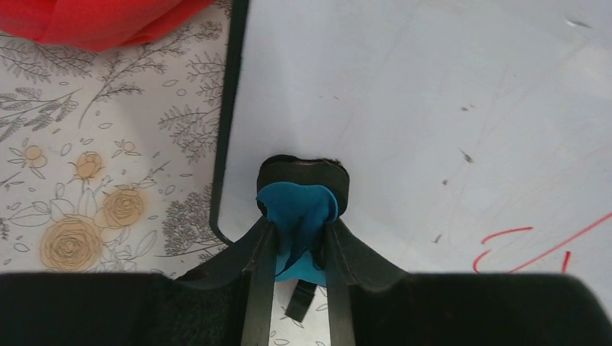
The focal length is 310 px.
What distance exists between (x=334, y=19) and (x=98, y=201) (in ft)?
0.678

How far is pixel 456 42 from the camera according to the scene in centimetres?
8.7

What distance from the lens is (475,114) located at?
0.323 ft

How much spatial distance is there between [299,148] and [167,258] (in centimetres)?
14.7

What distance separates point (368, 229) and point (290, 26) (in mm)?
93

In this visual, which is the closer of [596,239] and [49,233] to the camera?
[596,239]

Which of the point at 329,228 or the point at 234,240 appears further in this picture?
the point at 234,240

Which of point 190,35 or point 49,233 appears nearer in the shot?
point 49,233

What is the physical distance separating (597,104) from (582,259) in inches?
2.90

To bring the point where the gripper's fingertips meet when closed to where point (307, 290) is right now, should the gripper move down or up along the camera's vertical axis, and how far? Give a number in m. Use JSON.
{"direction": "down", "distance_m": 0.055}

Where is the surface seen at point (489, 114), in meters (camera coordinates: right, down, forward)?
(0.058, -0.019, 0.097)

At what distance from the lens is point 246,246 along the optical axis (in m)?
0.097

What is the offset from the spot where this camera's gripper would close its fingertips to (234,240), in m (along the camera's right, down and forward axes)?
(-0.040, 0.018, 0.031)

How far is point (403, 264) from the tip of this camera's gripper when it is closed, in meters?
0.056

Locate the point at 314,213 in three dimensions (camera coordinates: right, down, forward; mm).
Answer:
(3, 15, 120)

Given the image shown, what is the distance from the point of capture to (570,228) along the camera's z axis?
0.385ft

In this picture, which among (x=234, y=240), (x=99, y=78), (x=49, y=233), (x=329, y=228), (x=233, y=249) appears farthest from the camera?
(x=99, y=78)

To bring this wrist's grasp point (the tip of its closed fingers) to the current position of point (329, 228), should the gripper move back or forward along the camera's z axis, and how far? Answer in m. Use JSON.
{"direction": "back", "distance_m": 0.032}

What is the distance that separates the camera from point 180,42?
24.0 centimetres

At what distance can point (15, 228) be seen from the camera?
206 mm

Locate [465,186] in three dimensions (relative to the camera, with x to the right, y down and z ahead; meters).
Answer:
(0.060, 0.004, 0.117)

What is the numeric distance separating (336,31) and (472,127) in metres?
0.054

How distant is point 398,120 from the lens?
0.107 meters

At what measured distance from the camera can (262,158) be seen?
0.428 ft

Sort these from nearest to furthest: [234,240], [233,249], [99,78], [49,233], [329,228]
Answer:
[233,249] → [329,228] → [234,240] → [49,233] → [99,78]

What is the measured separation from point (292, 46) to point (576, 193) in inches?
4.32

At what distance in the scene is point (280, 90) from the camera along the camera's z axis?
4.33 inches
